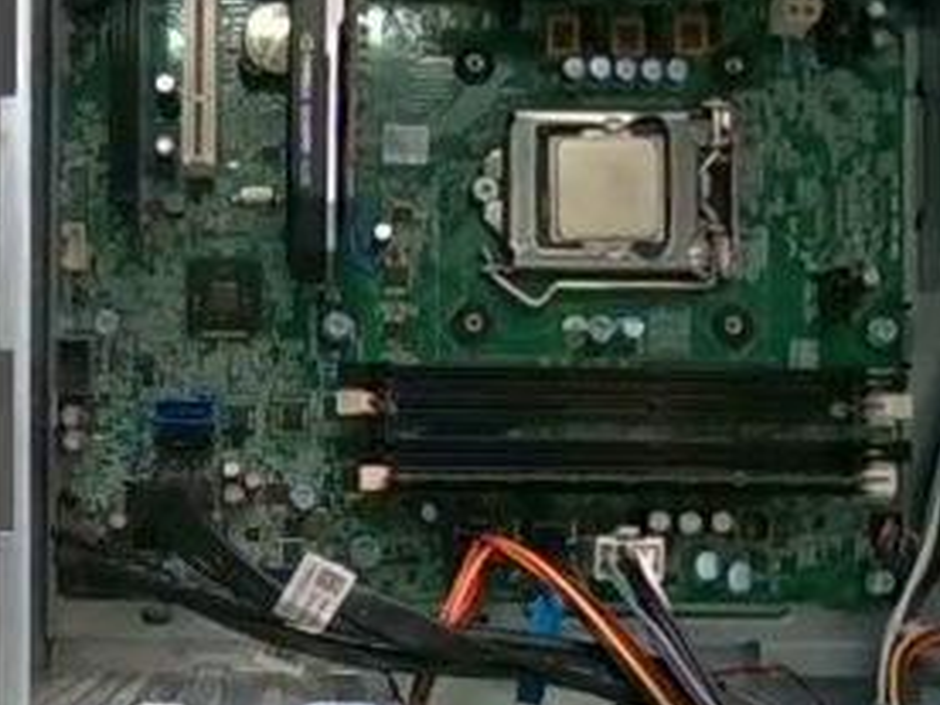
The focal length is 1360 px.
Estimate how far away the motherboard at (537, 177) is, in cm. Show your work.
True span: about 24.6 cm
Edges: (57, 169), (912, 185)
Apparent span = sqrt((912 - 57)^2 + (185 - 169)^2) = 855 px
Distance from the camera = focal length * true span / apparent span = 1360 * 24.6 / 855 = 39.1 cm
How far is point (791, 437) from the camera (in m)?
0.381
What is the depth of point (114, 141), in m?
0.382
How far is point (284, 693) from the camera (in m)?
0.311
